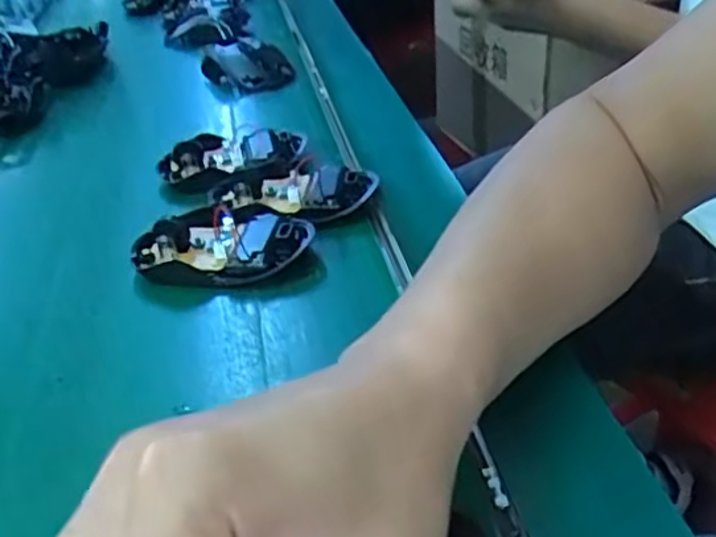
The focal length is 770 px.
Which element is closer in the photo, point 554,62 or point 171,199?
point 171,199

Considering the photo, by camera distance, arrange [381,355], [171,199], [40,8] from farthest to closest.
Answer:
[40,8] > [171,199] > [381,355]

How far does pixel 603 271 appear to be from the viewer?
32.3 centimetres

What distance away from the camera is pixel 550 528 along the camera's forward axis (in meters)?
0.441

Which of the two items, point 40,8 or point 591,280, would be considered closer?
point 591,280

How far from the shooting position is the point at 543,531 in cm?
44.0

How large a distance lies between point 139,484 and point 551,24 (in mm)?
527

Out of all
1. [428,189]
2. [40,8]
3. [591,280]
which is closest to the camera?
[591,280]

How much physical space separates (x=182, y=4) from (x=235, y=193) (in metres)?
0.501

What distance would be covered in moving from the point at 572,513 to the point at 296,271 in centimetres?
21.8

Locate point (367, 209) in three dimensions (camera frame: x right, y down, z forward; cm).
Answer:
(0.5, -3.3, 43.1)

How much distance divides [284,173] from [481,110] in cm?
82.1

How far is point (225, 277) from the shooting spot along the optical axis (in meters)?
0.382

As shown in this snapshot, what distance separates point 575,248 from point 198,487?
0.663ft

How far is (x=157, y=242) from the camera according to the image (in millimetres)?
402

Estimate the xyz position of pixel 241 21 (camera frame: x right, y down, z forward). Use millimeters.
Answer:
(-121, -254, 793)

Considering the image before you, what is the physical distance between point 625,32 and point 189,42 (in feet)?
1.353

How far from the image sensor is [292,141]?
1.636 ft

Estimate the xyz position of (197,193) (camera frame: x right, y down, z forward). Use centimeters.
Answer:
(-9.8, -4.6, 46.5)

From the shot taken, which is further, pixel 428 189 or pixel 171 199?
pixel 428 189

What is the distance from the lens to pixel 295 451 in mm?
168

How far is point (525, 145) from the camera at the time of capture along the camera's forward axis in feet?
1.132

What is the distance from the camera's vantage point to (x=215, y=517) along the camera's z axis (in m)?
0.159
